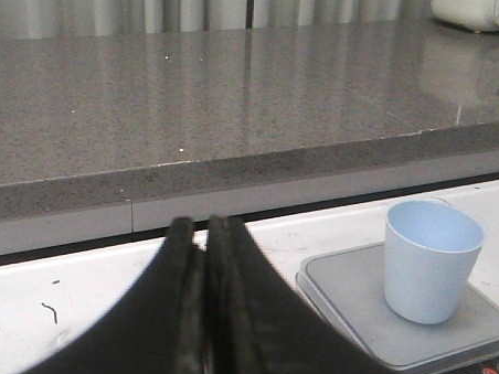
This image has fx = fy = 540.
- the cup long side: 0.103 m.
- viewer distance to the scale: 0.494 m.
